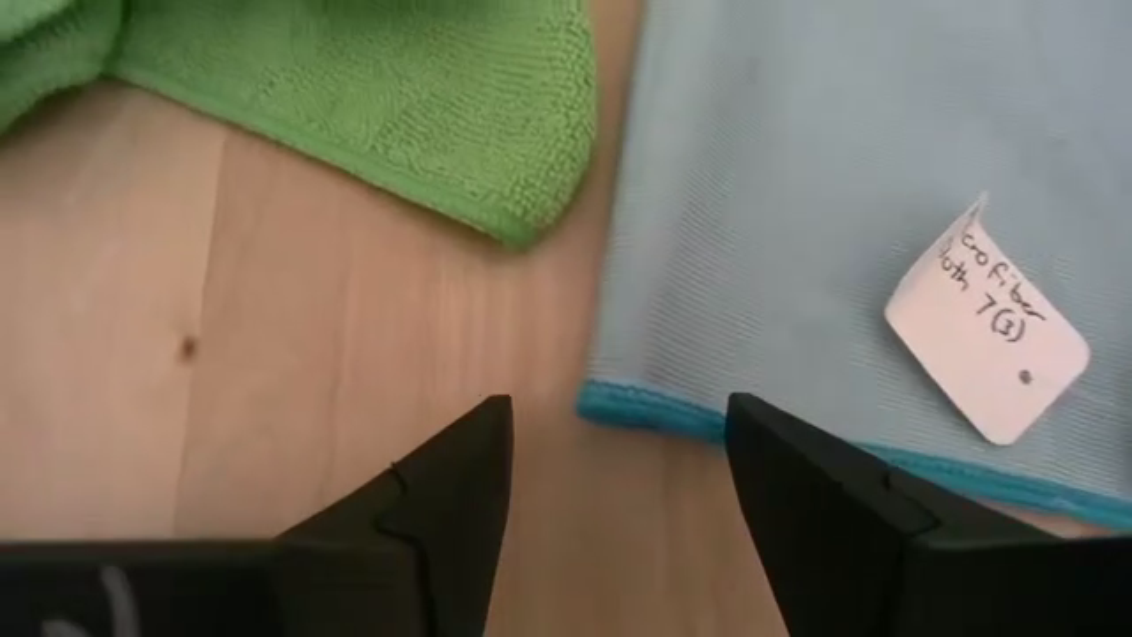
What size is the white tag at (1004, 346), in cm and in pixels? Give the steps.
Actual span: about 4.3 cm
Edges: (930, 250), (1049, 404)
Span in the image = sqrt((1049 - 930)^2 + (404 - 250)^2) = 195 px
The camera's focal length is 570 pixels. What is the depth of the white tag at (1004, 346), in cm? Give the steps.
Depth = focal length * actual span / span in the image = 570 * 4.3 / 195 = 12.6 cm
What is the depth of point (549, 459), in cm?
11.4
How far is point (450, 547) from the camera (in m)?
0.068
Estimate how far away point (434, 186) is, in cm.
11.8
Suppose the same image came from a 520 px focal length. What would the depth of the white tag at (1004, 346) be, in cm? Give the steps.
Depth = focal length * actual span / span in the image = 520 * 4.3 / 195 = 11.5 cm
